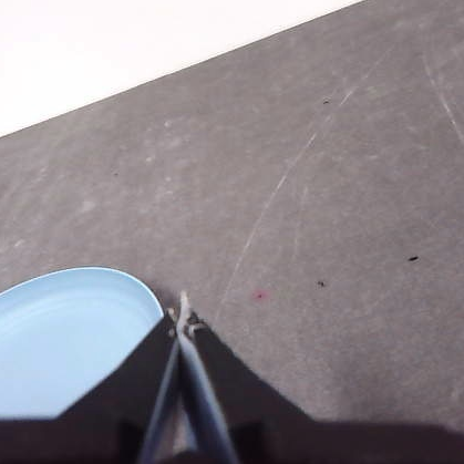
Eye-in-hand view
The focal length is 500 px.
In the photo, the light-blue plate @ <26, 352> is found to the left of the gripper.
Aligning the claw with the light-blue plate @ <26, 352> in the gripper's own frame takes 10.3 cm to the left and 12.6 cm down.
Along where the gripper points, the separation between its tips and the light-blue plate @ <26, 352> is 16.4 cm.
